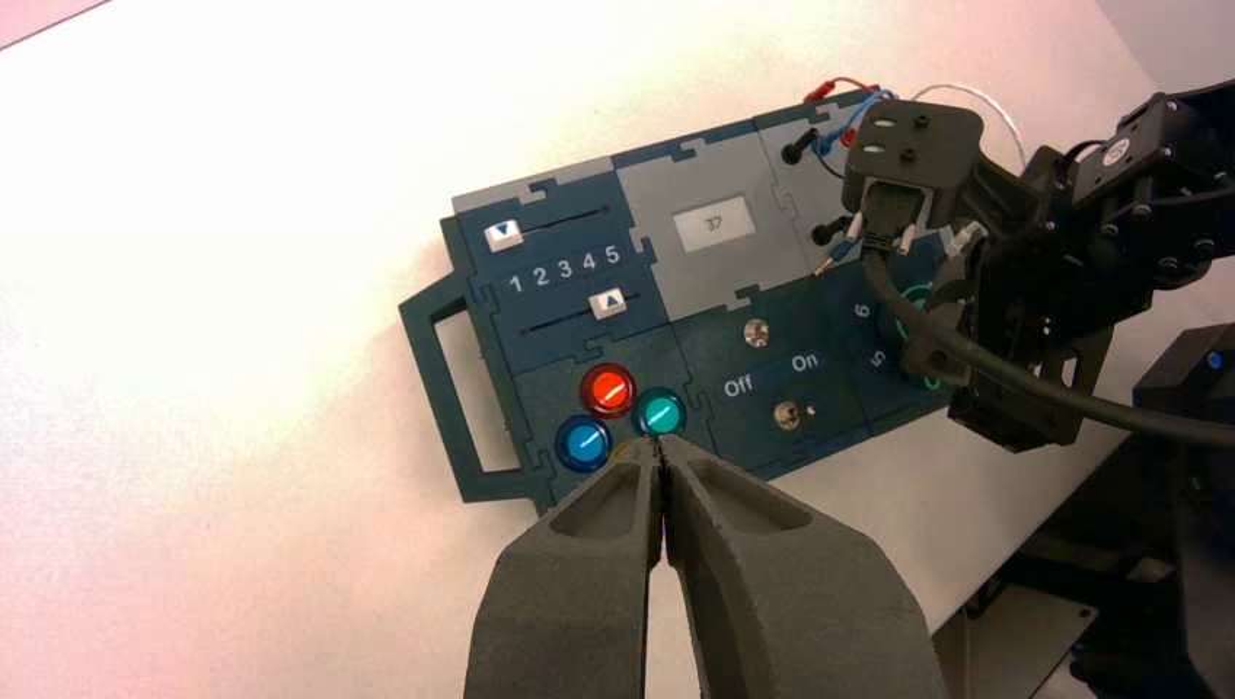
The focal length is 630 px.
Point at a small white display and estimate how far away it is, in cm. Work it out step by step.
Position in the image: (712, 222)
Edges: (679, 234), (749, 213)
Apparent size = √((749 − 679)² + (234 − 213)²) = 73 px
Real size ≈ 4.9 cm
Depth = focal length × real size ÷ apparent size = 630 × 4.9 ÷ 73 = 42.3 cm
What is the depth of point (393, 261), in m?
0.426
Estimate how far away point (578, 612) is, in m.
0.071
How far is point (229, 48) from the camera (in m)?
0.422
